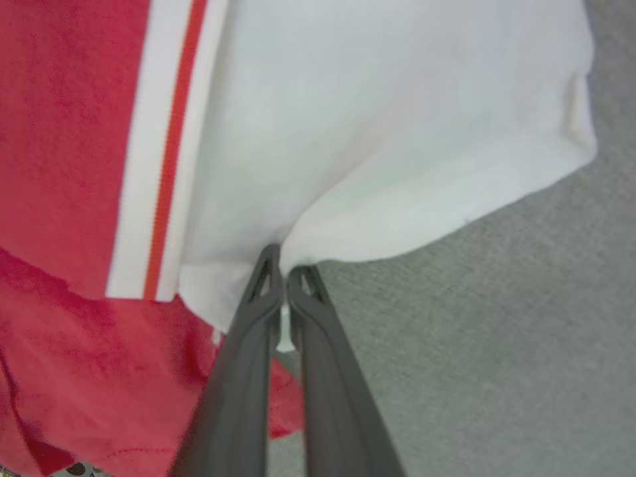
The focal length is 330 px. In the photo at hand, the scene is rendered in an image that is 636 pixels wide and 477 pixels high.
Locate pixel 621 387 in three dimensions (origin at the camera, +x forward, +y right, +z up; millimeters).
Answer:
(169, 149, -74)

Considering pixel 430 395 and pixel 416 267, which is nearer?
pixel 416 267

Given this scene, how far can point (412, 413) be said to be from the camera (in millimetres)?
148

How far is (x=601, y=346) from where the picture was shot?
0.516 feet

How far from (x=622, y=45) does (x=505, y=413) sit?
15.5cm

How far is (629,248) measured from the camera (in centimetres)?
14.3

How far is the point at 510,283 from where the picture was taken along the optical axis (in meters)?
0.134

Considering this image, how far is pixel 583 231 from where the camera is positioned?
134mm

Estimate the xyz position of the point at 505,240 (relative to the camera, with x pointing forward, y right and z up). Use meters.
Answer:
(0.127, 0.069, -0.001)

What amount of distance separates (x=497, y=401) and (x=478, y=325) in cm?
4.6

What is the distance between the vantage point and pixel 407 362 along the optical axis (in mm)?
138

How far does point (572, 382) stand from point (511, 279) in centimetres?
7.3

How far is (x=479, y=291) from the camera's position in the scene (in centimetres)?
13.3

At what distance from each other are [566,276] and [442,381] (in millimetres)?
66

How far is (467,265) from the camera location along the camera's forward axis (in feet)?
0.417

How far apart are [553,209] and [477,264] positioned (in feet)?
0.111

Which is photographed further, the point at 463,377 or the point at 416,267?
the point at 463,377

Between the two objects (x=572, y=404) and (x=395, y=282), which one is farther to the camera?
(x=572, y=404)

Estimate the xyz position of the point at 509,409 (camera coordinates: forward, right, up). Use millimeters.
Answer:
(159, 89, -80)

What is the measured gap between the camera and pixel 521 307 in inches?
5.49

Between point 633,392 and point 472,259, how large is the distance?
0.430ft
